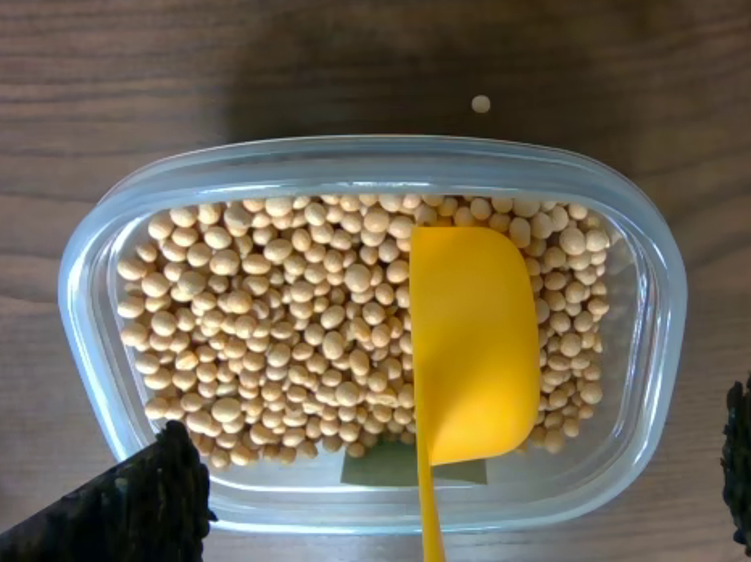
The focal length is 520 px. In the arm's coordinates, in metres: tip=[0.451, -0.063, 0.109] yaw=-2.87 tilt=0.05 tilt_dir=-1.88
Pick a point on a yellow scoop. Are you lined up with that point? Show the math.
Yellow scoop: at (471, 345)
Spot straight below the gripper: (440, 351)
Gap right in the image ≈ 0.007 m
Gap up in the image ≈ 0.000 m
Image right, in the arm's axes = (cos(yaw), sin(yaw)) = (cos(-2.87), sin(-2.87)) = (-0.963, -0.268)
Image up, in the arm's axes = (-sin(yaw), cos(yaw)) = (0.268, -0.963)
Move = gap right · image right + gap up · image up = 0.007 · (-0.963, -0.268) + 0.000 · (0.268, -0.963) = (-0.007, -0.002) m
Goal = tip + move = (0.451, -0.063) + (-0.007, -0.002) = (0.444, -0.065) m
Length of the move = √((-0.007)² + (-0.002)²) = 0.007 m
Lined up (within 0.02 m)? 0.007 < 0.02, so yes
